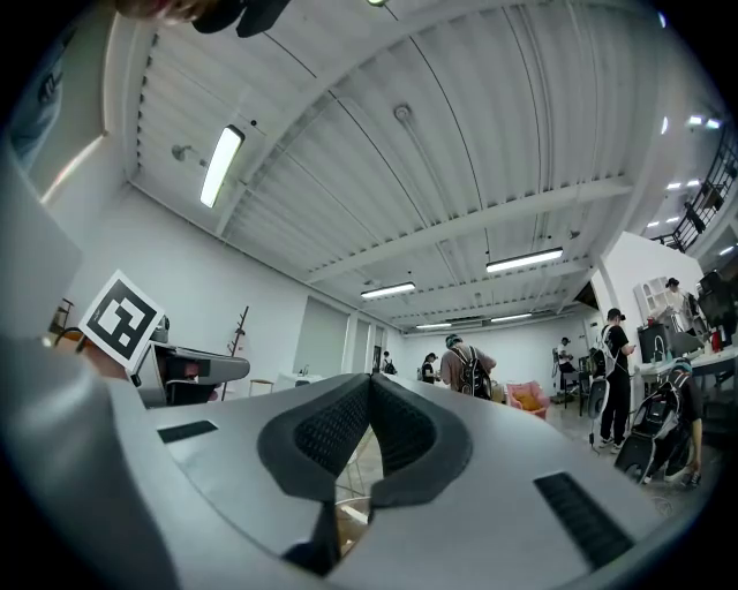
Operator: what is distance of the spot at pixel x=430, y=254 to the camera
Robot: approximately 263.0 centimetres
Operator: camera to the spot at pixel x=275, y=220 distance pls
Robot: approximately 222.2 centimetres
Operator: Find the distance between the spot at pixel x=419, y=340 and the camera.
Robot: approximately 505.1 centimetres
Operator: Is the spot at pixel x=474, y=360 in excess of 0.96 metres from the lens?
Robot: yes
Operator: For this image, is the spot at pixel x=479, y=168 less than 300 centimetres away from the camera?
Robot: yes
